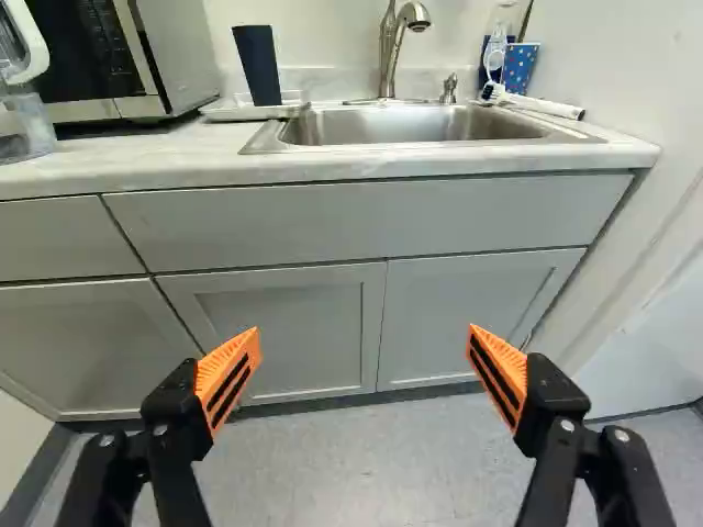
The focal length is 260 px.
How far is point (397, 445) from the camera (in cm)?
82.2
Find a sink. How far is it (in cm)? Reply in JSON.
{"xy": [395, 127], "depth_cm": 77.3}
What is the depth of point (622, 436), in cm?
10.0
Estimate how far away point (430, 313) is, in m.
0.679
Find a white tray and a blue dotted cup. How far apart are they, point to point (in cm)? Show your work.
White tray: pixel (231, 111), depth ≈ 56.8 cm
Blue dotted cup: pixel (521, 69), depth ≈ 74.1 cm
Offset in the image plane ≈ 77.6 cm
Depth offset = 74.1 - 56.8 = 17.3 cm
Straight-line distance = √(offset in the image plane² + depth offset²) = √(77.6² + 17.3²) = 79.5 cm
